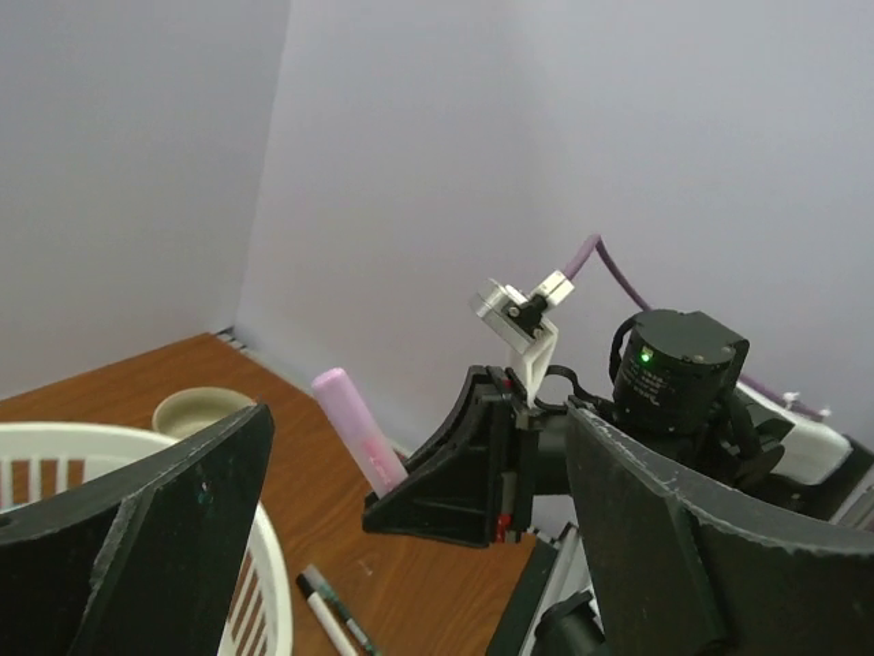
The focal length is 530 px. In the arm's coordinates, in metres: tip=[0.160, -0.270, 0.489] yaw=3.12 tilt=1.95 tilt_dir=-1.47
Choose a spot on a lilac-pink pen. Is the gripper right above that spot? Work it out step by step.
Lilac-pink pen: at (335, 392)
Going straight down, the gripper lands: below the picture
Offset right in the picture ≈ -0.026 m
Offset up in the picture ≈ 0.140 m
Picture right, in the arm's axes = (cos(yaw), sin(yaw)) = (cos(3.12), sin(3.12)) = (-1.000, 0.022)
Picture up, in the arm's axes = (-sin(yaw), cos(yaw)) = (-0.022, -1.000)
Move = offset right × picture right + offset up × picture up = -0.026 × (-1.000, 0.022) + 0.140 × (-0.022, -1.000) = (0.023, -0.141) m
Goal = tip + move = (0.160, -0.270) + (0.023, -0.141) = (0.183, -0.411) m
Length of the move = √(0.023² + (-0.141)²) = 0.143 m
Lined up (within 0.02 m)? 0.143 ≥ 0.02, so no
